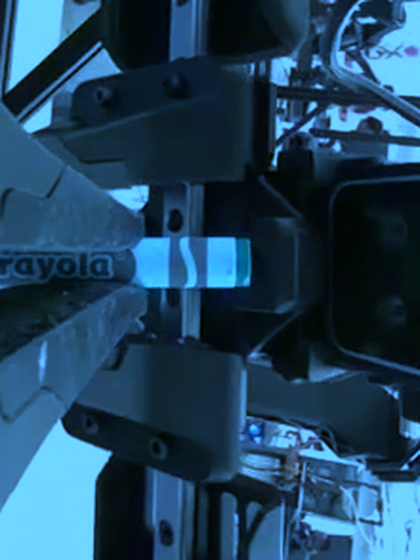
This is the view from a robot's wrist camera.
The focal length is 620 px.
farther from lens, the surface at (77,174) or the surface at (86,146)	The surface at (86,146).
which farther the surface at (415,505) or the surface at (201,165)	The surface at (415,505).
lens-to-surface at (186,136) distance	137 millimeters.
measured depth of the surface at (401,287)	140 millimeters.
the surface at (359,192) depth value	148 millimeters.
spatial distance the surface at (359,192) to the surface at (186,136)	44 millimeters.
